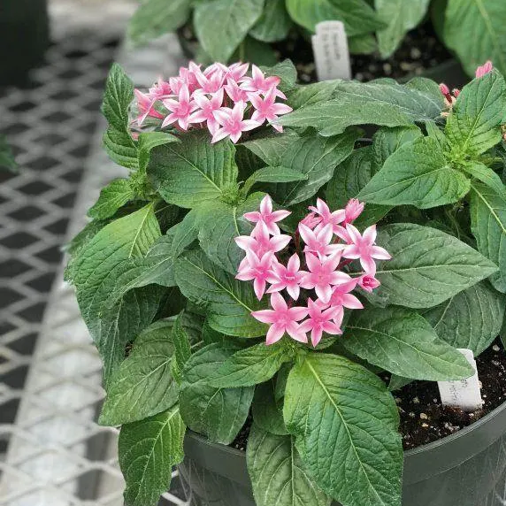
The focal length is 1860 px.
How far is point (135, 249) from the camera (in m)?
0.881
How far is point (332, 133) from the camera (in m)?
0.875
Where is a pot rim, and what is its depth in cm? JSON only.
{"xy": [443, 448], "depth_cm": 84.5}
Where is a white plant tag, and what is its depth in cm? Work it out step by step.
Location: (332, 51)
Opposite edges: (327, 21), (335, 80)
Size in the image = √((335 − 327)² + (80 − 21)²) = 60 px
True size ≈ 3.5 cm
Distance from the camera = focal length × true size ÷ size in the image = 1860 × 3.5 ÷ 60 = 108.5 cm
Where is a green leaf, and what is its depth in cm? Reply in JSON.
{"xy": [347, 435], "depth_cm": 81.9}
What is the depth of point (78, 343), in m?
1.097
